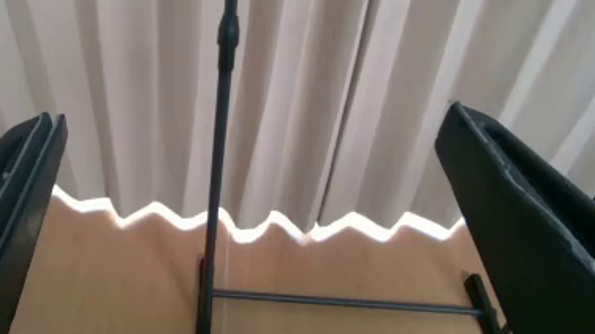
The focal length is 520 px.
Estimate depth: the spot at pixel (133, 67).
A) 26cm B) 122cm C) 57cm
Answer: B
Estimate the true distance between the spot at pixel (67, 67) and the spot at pixel (413, 157).
A) 94cm B) 63cm
Answer: A
What is the direct line distance between the spot at pixel (475, 301) and the spot at pixel (355, 110)?
A) 443cm B) 64cm C) 122cm D) 232cm
Answer: B
